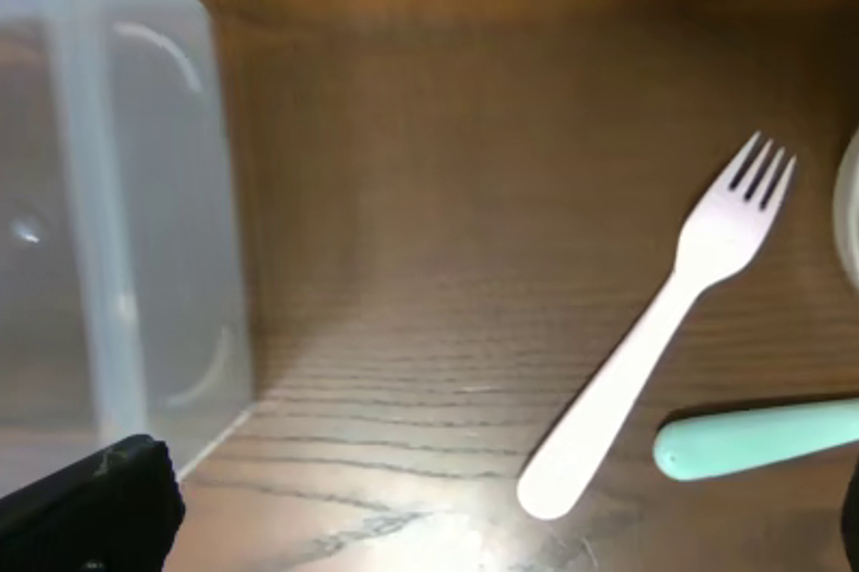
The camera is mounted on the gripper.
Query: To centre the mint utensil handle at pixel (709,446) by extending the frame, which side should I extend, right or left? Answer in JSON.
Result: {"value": "right"}
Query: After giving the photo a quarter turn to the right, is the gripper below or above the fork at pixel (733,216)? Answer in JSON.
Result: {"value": "above"}
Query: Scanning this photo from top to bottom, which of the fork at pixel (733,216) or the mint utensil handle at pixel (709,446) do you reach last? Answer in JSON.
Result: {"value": "the mint utensil handle"}
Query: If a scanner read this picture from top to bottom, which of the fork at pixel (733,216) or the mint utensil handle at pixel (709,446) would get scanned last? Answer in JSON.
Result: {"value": "the mint utensil handle"}
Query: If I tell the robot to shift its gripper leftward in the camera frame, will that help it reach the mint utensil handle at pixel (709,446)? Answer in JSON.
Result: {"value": "no"}
